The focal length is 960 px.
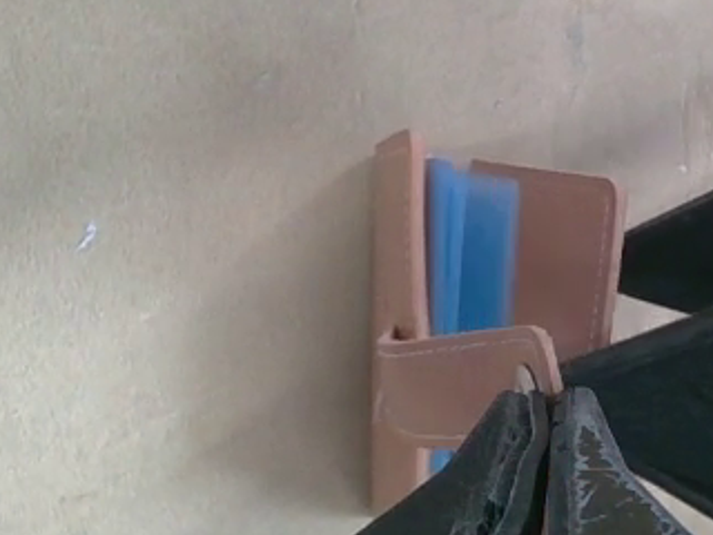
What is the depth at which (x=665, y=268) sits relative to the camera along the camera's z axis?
9.36 inches

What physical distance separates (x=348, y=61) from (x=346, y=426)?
98mm

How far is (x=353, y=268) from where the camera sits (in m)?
0.267

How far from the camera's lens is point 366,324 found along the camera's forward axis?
0.270m

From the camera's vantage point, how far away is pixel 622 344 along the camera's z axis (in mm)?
178

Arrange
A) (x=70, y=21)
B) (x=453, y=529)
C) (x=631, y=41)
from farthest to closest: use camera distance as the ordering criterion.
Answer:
(x=631, y=41) > (x=70, y=21) > (x=453, y=529)

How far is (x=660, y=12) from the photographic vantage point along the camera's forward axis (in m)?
0.306

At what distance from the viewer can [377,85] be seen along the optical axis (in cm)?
26.4

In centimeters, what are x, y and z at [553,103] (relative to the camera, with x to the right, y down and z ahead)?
(6.0, -5.1, 29.0)

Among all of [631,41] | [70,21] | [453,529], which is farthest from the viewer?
[631,41]

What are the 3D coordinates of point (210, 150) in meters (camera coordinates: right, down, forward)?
(-0.033, -0.028, 0.246)

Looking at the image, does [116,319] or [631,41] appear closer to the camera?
[116,319]

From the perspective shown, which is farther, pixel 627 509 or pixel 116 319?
pixel 116 319

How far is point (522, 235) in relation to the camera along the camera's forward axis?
21.2cm

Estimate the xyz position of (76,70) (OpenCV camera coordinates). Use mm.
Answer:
(-59, -44, 232)

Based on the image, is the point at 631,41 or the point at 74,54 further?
the point at 631,41

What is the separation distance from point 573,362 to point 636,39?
156 millimetres

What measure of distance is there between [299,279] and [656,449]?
114mm

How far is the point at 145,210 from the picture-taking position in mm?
242

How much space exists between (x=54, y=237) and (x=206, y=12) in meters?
0.062

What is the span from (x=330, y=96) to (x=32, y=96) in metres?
0.069

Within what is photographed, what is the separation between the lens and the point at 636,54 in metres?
0.303

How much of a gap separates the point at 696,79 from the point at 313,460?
0.588ft
